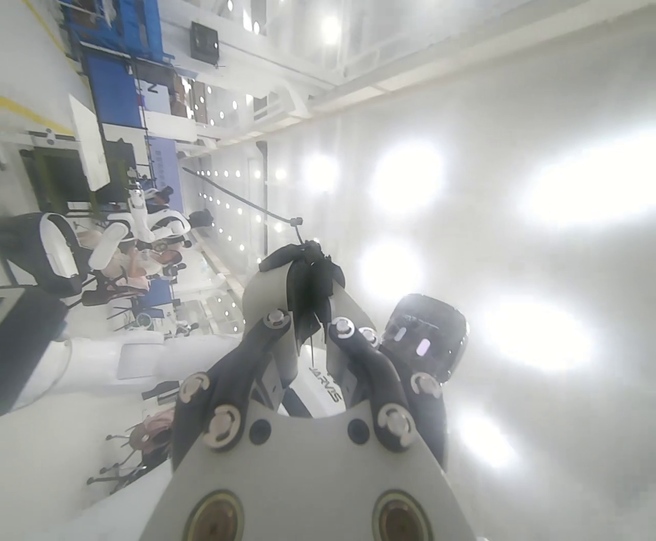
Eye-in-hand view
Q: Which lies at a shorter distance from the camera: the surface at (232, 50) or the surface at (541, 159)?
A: The surface at (541, 159)
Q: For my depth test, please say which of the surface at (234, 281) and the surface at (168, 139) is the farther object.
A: The surface at (234, 281)
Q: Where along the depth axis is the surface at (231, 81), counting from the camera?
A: Approx. 607 centimetres
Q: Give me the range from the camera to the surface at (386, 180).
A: Approx. 593 centimetres
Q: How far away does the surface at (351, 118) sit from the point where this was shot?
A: Approx. 649 centimetres
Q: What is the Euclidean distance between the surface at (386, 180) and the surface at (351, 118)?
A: Approx. 220 centimetres
